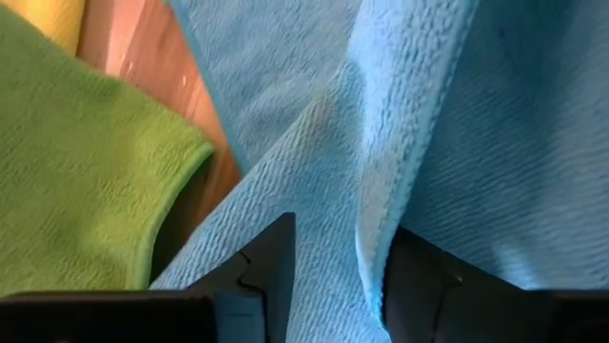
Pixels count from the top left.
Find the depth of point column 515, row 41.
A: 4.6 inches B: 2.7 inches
A
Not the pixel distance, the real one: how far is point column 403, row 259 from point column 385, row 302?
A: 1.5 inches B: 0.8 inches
B
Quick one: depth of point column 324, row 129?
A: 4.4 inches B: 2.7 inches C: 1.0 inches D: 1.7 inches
A
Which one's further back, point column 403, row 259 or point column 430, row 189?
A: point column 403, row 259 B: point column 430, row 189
B
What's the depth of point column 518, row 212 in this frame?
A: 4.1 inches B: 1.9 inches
A
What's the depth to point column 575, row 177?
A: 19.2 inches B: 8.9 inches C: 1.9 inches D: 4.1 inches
D
